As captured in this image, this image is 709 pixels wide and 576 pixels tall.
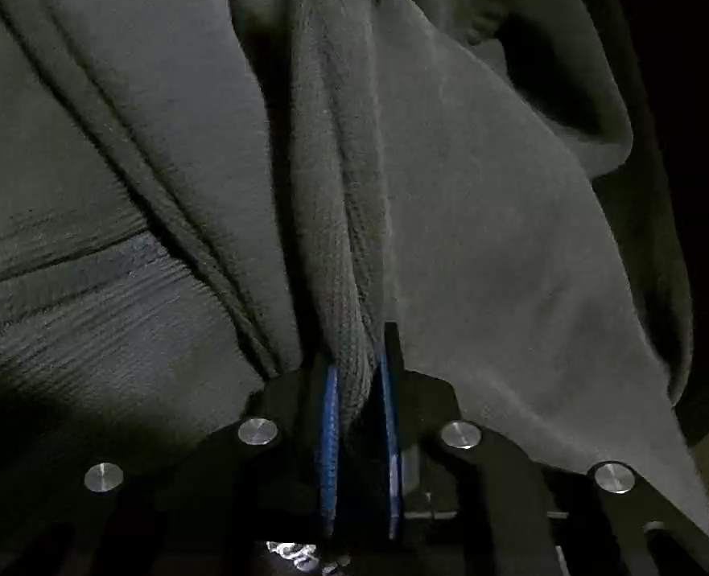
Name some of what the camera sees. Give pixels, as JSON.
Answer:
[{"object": "olive zip hoodie", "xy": [55, 150]}]

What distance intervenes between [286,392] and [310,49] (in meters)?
0.081

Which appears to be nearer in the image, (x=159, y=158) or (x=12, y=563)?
(x=12, y=563)

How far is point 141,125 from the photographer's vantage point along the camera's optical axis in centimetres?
10.2

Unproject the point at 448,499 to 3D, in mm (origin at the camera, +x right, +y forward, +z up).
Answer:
(15, 75, -35)

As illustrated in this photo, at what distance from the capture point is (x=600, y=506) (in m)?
0.066

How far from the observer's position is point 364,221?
0.117 metres

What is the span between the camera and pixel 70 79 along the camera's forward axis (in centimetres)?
9.5

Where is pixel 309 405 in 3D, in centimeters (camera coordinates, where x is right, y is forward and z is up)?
(-0.9, 9.5, -2.3)

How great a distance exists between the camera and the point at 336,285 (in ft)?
0.368

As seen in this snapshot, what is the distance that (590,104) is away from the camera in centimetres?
26.6

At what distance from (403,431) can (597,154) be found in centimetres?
24.6

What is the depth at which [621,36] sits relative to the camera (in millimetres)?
277

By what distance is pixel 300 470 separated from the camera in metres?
0.081

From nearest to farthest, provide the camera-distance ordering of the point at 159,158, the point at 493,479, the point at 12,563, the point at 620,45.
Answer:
the point at 12,563 < the point at 493,479 < the point at 159,158 < the point at 620,45

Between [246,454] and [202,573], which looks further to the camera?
[246,454]

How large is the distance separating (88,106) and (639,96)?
33.4 centimetres
